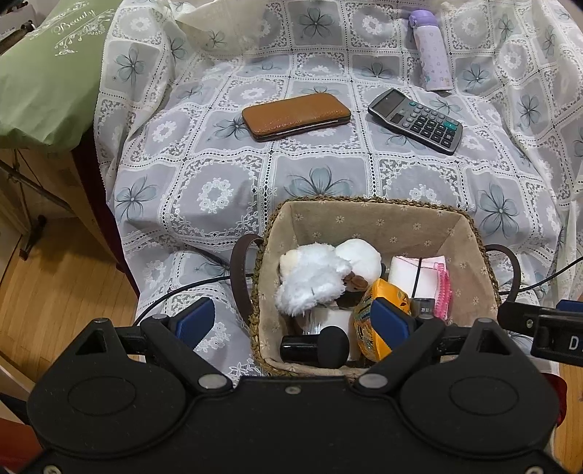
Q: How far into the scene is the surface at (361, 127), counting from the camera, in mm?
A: Approximately 365 mm
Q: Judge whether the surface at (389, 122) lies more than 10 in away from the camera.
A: Yes
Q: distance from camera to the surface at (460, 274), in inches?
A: Approximately 10.5 in
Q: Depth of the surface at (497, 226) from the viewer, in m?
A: Approximately 0.274 m
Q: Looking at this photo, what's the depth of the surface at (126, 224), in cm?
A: Approximately 30.0 cm
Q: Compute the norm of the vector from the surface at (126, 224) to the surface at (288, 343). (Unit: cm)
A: Approximately 24.9 cm
